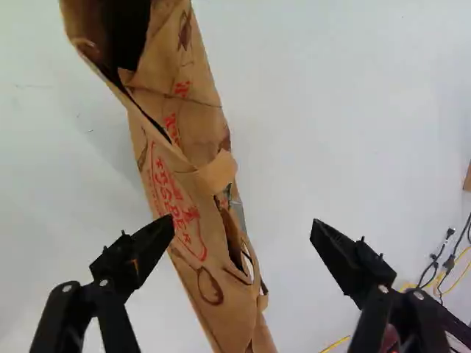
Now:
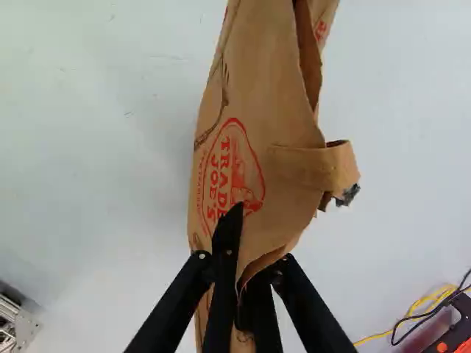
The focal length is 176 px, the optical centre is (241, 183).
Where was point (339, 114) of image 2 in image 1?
[304, 134]
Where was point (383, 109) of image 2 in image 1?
[342, 130]
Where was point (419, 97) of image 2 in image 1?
[372, 119]
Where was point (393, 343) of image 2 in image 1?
hidden
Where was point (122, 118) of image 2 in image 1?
[81, 136]
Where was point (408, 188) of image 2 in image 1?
[366, 199]
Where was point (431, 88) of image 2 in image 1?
[383, 111]
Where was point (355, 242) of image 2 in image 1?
hidden
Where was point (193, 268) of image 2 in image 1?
on the gripper
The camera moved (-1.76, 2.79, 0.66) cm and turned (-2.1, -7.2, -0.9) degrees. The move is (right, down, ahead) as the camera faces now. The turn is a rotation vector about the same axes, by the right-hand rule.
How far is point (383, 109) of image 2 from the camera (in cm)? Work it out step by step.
In image 1: (342, 130)
Lens distortion: small
Corrected for the turn = (342, 130) rotated by (2.1, 7.2, 0.9) degrees = (376, 120)
Parallax in y = 120 − 109 = 11 px
Pixels from centre = 120 − 183 = -63 px
Depth = (focal length × move down − pixels from centre × move ahead) ÷ parallax = (176 × 2.79 − (-63) × 0.66) ÷ 11 = (491.04 − (-41.58)) ÷ 11 = 532.62 ÷ 11 = 48.4 cm
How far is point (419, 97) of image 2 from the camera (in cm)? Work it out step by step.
In image 1: (372, 119)
Lens distortion: too large to triangulate
Depth ≈ 50.7 cm
